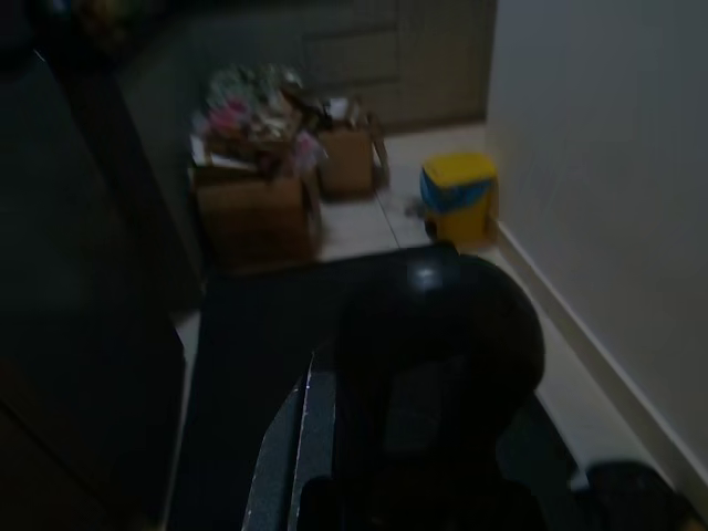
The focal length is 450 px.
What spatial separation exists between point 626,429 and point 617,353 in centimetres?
16.6

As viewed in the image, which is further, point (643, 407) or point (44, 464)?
point (643, 407)

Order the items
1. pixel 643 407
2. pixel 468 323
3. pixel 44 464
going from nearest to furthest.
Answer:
pixel 468 323
pixel 44 464
pixel 643 407

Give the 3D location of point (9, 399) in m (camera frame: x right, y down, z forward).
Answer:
(-0.479, 0.191, 0.616)

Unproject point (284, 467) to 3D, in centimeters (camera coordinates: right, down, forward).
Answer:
(-1.1, 3.2, 7.0)

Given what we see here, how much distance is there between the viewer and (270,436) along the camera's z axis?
0.08 metres

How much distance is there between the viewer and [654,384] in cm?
92.3

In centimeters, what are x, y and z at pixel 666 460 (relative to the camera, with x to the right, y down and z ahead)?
(63.5, 40.6, 91.2)

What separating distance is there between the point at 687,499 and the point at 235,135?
1446mm

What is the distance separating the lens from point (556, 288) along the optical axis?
47.49 inches

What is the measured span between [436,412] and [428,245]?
1.52 meters

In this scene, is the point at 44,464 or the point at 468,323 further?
the point at 44,464

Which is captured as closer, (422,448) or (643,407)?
(422,448)

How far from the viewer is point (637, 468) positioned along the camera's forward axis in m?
0.86

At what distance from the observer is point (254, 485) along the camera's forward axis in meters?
0.07

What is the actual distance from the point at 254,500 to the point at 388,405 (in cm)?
2.4

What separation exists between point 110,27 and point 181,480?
104.6 centimetres

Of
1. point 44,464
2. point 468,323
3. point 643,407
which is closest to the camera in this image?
point 468,323

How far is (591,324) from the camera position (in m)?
1.09

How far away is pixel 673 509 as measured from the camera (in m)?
0.83

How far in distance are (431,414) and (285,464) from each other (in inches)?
0.97

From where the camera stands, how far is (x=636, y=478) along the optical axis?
0.85 m

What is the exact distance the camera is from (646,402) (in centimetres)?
94.6
